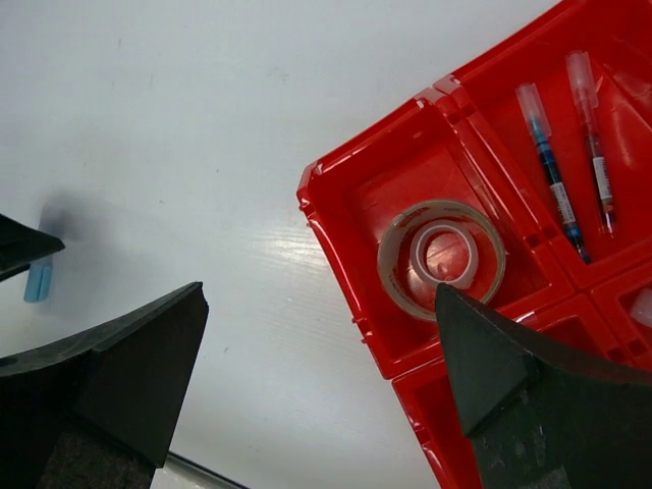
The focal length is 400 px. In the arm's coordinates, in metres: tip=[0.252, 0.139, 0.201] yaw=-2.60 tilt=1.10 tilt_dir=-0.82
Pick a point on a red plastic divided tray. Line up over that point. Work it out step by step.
Red plastic divided tray: pixel (455, 143)
Spot straight below the gripper: (409, 304)
Error right in the picture ≈ 0.041 m
Error up in the picture ≈ 0.099 m
Picture right, in the arm's axes = (cos(yaw), sin(yaw)) = (cos(-2.60), sin(-2.60)) = (-0.857, -0.516)
Picture up, in the arm's axes = (-sin(yaw), cos(yaw)) = (0.516, -0.857)
Move = error right * picture right + error up * picture up = 0.041 * (-0.857, -0.516) + 0.099 * (0.516, -0.857) = (0.016, -0.106) m
Target = tip + move = (0.252, 0.139) + (0.016, -0.106) = (0.268, 0.033) m
Length of the move = sqrt(0.016^2 + (-0.106)^2) = 0.107 m
Lined up to begin with (within 0.02 m)? 0.107 >= 0.02, so no
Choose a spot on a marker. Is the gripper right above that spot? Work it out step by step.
Marker: pixel (578, 63)
Spot straight below the gripper: (409, 304)
Error right in the picture ≈ 0.125 m
Error up in the picture ≈ 0.172 m
Picture right, in the arm's axes = (cos(yaw), sin(yaw)) = (cos(-2.60), sin(-2.60)) = (-0.857, -0.516)
Picture up, in the arm's axes = (-sin(yaw), cos(yaw)) = (0.516, -0.857)
Move = error right * picture right + error up * picture up = 0.125 * (-0.857, -0.516) + 0.172 * (0.516, -0.857) = (-0.018, -0.212) m
Target = tip + move = (0.252, 0.139) + (-0.018, -0.212) = (0.234, -0.073) m
Length of the move = sqrt((-0.018)^2 + (-0.212)^2) = 0.213 m
Lined up (within 0.02 m)? 0.213 >= 0.02, so no
